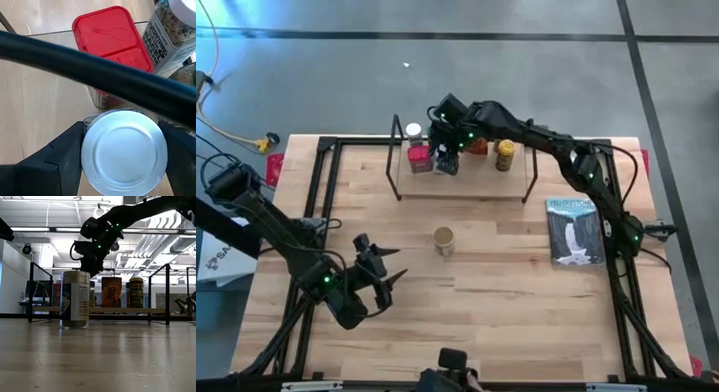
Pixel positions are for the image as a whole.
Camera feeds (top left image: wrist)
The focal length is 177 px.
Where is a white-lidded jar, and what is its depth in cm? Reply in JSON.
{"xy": [189, 24], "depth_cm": 11.5}
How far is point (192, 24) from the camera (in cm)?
11.3
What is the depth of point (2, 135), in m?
0.226
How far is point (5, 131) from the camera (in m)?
0.227
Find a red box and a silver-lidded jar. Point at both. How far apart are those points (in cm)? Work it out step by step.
Red box: pixel (112, 40), depth ≈ 11.9 cm
Silver-lidded jar: pixel (124, 152), depth ≈ 8.1 cm
Gap across the image ≈ 6.4 cm
Depth gap = 11.9 − 8.1 = 3.8 cm
Straight-line distance = √(gap across the image² + depth gap²) = √(6.4² + 3.8²) = 7.4 cm
